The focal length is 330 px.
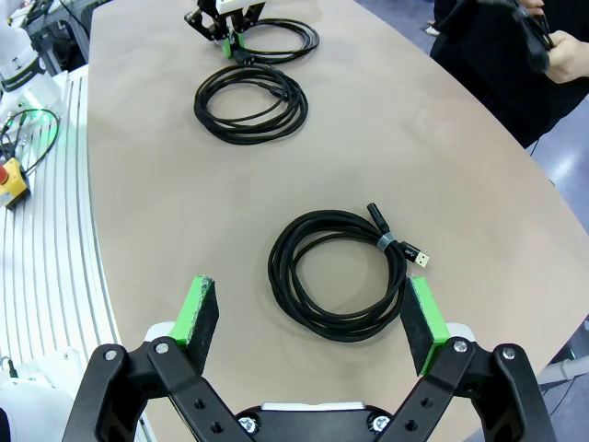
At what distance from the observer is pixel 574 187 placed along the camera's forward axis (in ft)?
4.89

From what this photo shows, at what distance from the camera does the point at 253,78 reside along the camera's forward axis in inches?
18.63

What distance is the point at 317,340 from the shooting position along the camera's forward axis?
0.30 m

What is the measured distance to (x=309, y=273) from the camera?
1.087 ft

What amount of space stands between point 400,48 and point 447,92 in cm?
13.6

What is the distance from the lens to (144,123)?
435 mm

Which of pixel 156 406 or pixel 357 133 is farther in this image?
pixel 357 133

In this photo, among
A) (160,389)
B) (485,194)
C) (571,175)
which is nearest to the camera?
(160,389)

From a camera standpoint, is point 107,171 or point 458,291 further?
point 107,171

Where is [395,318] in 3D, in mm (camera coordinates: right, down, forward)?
(99, 88, 308)

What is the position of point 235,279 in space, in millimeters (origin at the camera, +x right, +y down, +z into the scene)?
(-61, 51, 328)

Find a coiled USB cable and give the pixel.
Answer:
(283, 276)

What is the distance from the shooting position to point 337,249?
34.4 cm

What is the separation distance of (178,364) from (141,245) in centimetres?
30.0

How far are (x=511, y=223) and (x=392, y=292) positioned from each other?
0.673 feet

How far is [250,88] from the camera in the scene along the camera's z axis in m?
0.46

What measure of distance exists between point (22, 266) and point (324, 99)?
2.048ft

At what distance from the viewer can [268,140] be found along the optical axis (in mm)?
412
